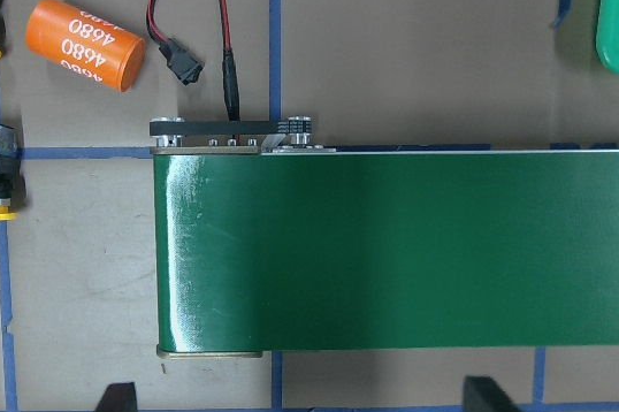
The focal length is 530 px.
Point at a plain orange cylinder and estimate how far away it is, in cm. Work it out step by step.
Location: (65, 33)
Opposite edges: (72, 70), (96, 17)
Apparent span = sqrt((96 - 72)^2 + (70 - 17)^2) = 58 px
Actual span ≈ 4.5 cm
Distance from the camera = focal length * actual span / apparent span = 530 * 4.5 / 58 = 41.1 cm
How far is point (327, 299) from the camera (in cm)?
39.9
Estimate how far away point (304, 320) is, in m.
0.400
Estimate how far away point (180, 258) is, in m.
0.394
